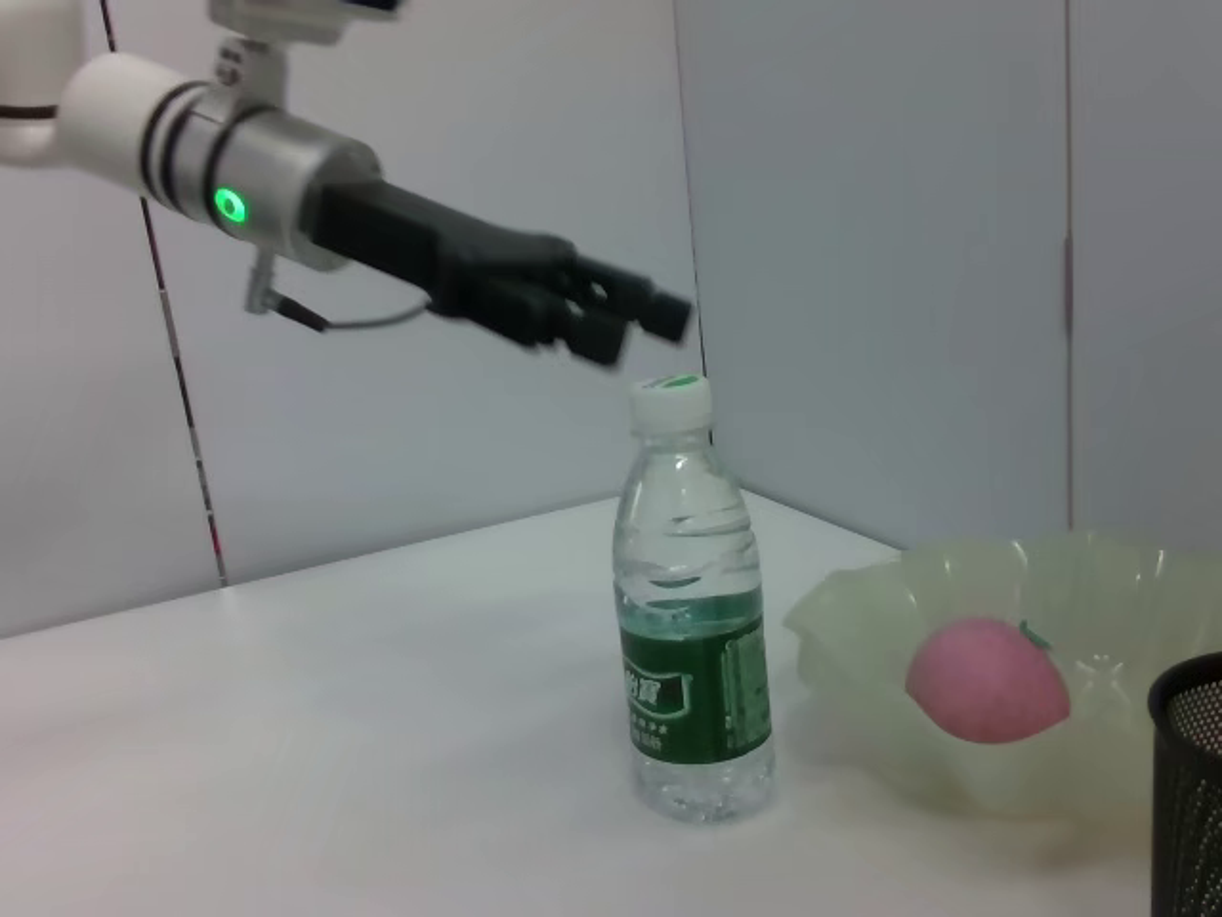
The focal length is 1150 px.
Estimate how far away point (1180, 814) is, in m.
0.31
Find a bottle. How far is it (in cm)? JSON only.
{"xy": [692, 612], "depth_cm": 44.7}
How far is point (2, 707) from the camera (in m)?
0.67
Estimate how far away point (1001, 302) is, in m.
0.64
